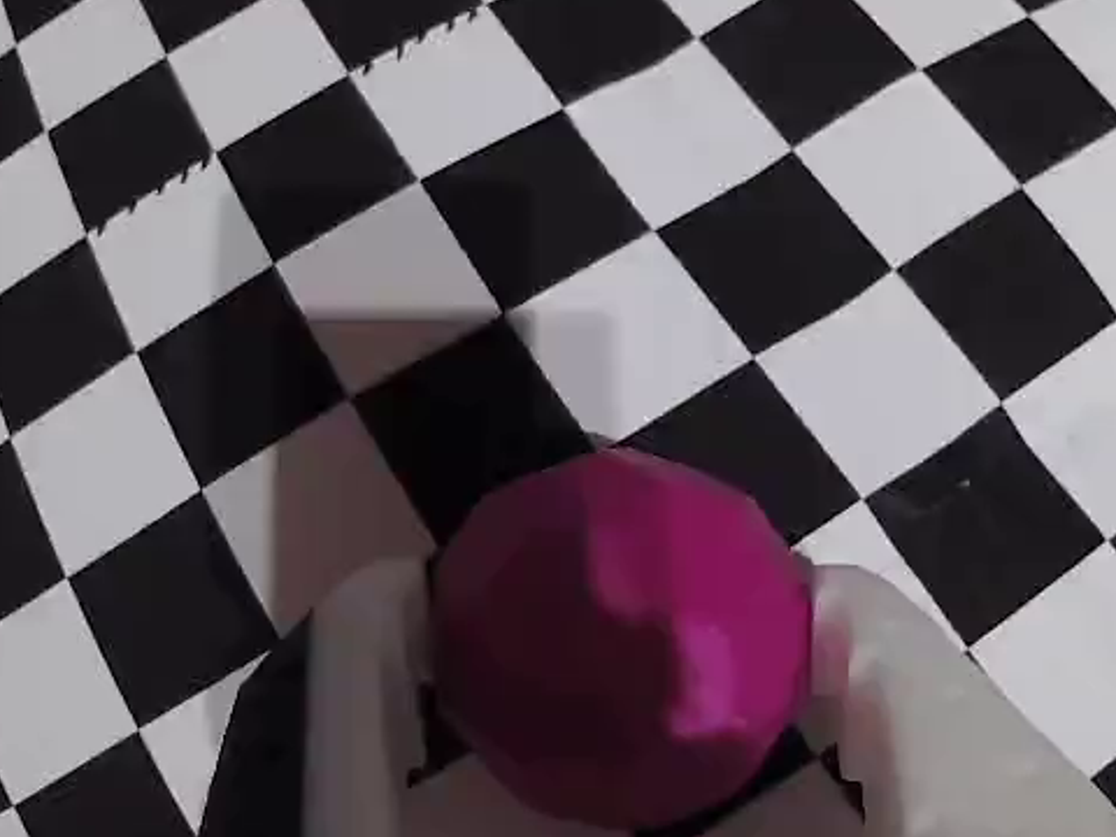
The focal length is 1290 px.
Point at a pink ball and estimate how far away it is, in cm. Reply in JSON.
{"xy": [621, 628], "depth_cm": 10.9}
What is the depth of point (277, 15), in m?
0.16
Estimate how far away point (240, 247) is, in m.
0.15
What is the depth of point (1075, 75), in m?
0.16
